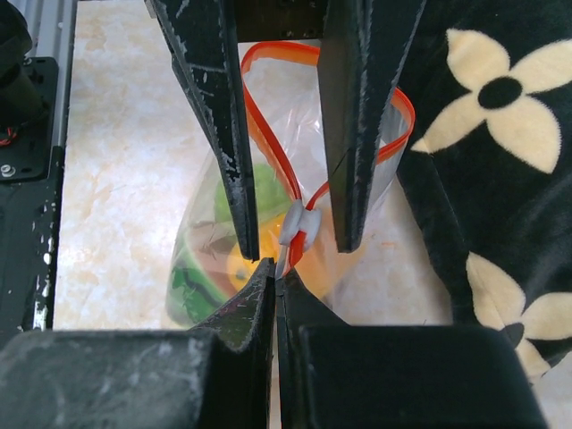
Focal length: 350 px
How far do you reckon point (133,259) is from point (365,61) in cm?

Approximately 34.4 cm

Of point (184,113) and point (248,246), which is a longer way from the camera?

Point (184,113)

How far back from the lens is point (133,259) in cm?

Approximately 36.4 cm

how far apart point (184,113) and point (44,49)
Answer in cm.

Approximately 23.3 cm

